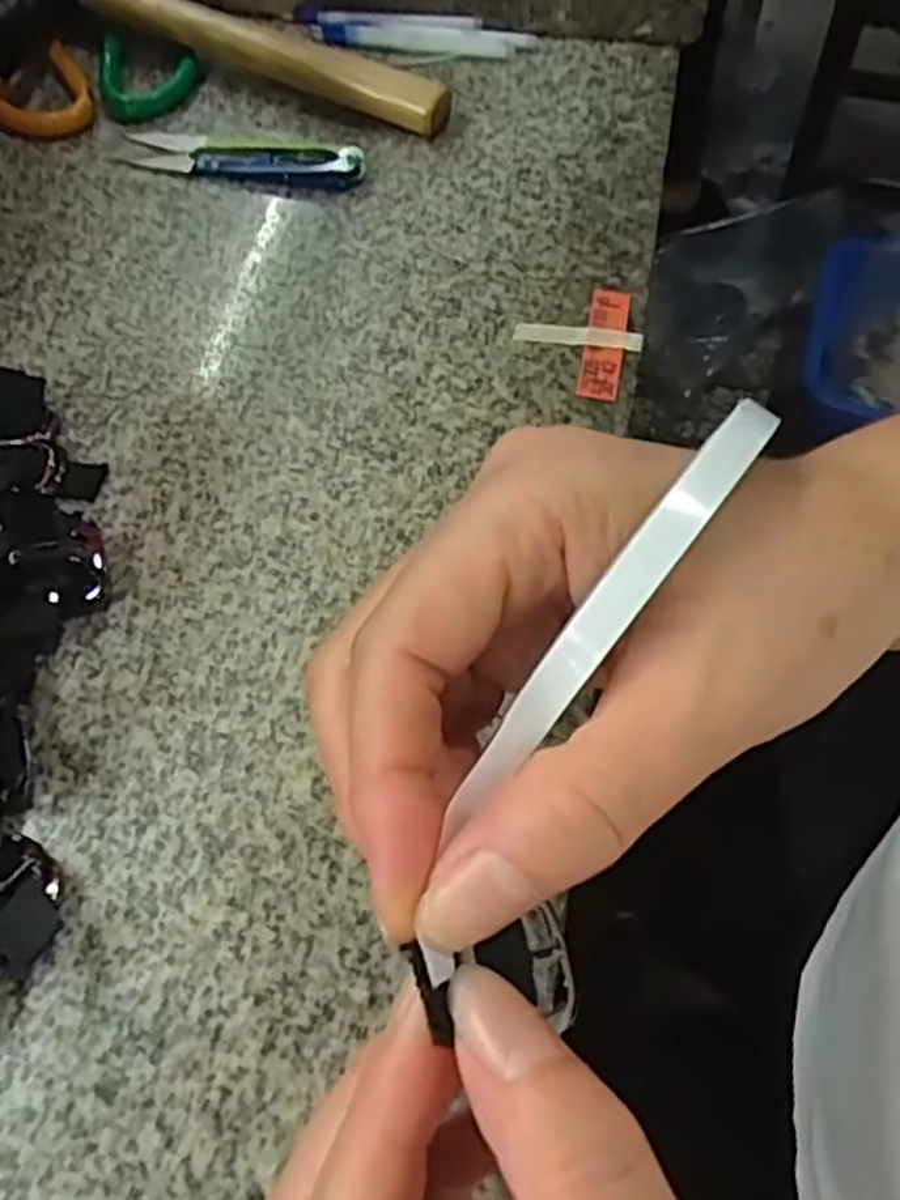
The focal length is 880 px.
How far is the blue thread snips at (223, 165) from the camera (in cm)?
41.0
